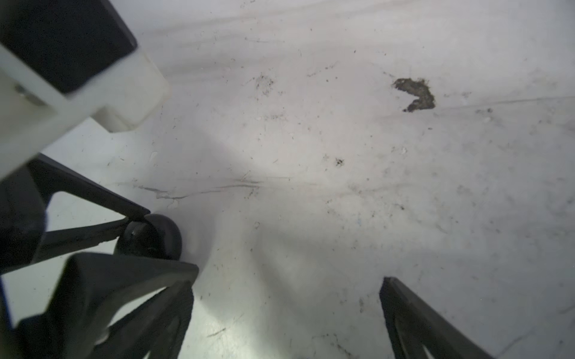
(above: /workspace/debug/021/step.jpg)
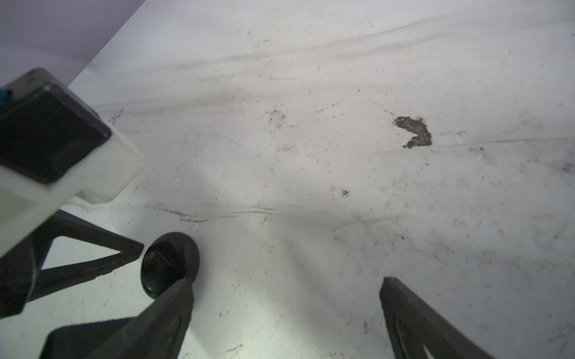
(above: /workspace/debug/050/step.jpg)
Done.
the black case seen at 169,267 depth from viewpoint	15.8 centimetres
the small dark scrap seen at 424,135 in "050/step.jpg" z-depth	15.9 centimetres
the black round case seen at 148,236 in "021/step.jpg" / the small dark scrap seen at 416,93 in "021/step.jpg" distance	21.6 centimetres
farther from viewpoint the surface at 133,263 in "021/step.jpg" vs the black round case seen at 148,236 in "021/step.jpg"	The black round case seen at 148,236 in "021/step.jpg"
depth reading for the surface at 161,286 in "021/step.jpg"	10.1 centimetres
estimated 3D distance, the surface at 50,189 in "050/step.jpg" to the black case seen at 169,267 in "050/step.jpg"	10.2 centimetres
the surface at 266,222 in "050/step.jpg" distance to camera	17.1 centimetres
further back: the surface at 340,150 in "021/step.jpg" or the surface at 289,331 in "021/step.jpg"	The surface at 340,150 in "021/step.jpg"
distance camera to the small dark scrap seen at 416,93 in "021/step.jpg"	14.7 centimetres
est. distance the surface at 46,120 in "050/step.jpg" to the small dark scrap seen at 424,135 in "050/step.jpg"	21.5 centimetres
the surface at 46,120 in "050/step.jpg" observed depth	7.2 centimetres
